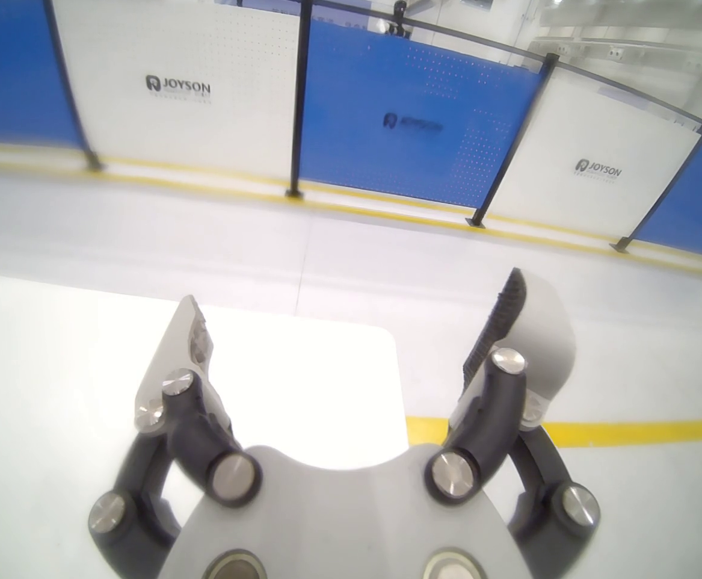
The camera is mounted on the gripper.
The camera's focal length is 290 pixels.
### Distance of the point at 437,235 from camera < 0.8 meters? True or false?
False

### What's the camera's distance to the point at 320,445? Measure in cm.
34.8 centimeters

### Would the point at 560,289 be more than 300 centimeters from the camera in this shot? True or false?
False

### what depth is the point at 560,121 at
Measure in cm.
177.0 centimeters

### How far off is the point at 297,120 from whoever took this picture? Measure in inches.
69.9 inches

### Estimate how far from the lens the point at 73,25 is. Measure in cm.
138.1 centimeters

